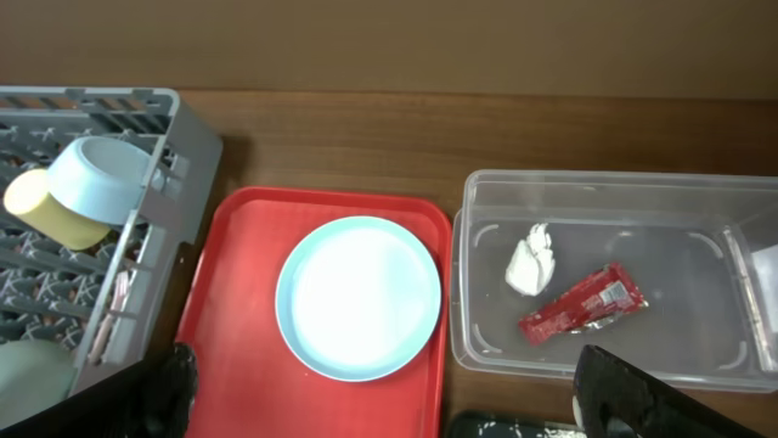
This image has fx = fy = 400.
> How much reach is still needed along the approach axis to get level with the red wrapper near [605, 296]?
Around 10.7 in to go.
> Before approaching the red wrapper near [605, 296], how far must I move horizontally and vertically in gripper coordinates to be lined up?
The alignment correction needed for the red wrapper near [605, 296] in the end effector's frame is 9.1 in right and 6.9 in down.
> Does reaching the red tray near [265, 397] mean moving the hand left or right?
That's left.
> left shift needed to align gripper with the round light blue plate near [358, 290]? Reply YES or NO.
YES
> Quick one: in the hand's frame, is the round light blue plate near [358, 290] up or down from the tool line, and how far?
In the gripper's frame, the vertical correction needed to align with the round light blue plate near [358, 290] is 7.7 in down.
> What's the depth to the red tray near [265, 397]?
Approximately 16.7 in.
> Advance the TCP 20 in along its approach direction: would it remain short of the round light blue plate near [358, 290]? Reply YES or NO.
NO
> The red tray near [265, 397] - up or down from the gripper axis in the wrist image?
It has to go down to point at the red tray near [265, 397].
